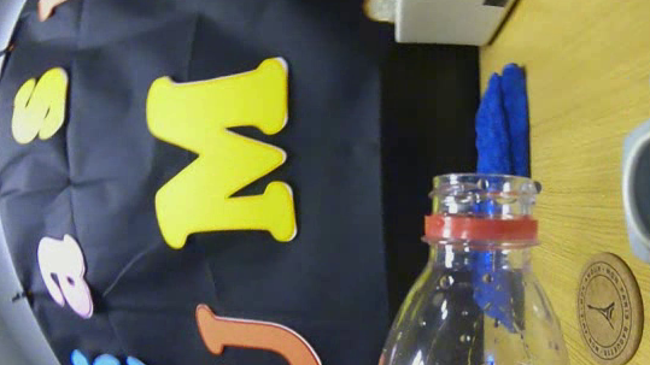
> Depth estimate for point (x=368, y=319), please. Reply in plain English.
Around 62.8 centimeters.
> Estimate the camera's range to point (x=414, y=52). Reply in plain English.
62.0 centimeters.
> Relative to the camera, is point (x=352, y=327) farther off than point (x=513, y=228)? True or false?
True
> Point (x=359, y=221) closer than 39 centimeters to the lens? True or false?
False
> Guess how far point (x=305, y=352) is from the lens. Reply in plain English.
About 67.0 centimeters from the camera.
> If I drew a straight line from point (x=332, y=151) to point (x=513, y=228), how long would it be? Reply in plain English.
roughly 55.9 centimeters
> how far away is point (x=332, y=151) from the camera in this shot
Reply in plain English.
About 63.8 centimeters from the camera.
